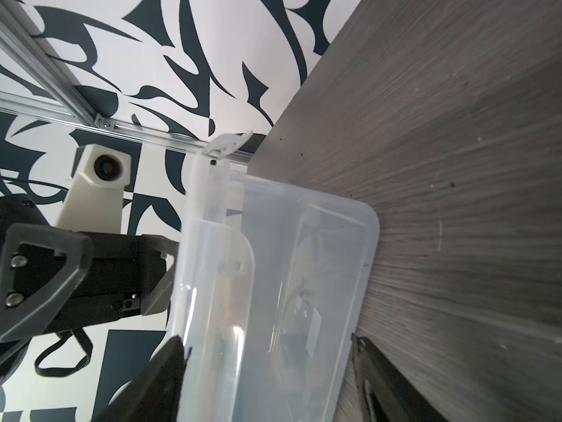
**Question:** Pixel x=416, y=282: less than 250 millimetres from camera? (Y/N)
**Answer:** Y

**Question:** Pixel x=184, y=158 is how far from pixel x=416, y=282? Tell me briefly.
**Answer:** 682 millimetres or so.

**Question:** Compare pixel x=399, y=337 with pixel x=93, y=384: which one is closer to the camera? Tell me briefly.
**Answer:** Pixel x=399, y=337 is nearer the lens.

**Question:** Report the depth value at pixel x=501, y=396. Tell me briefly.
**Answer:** 78 millimetres or so.

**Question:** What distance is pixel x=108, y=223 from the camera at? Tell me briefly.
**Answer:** It's about 199 millimetres away.

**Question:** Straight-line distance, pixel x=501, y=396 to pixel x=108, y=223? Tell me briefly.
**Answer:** Around 256 millimetres, point to point.

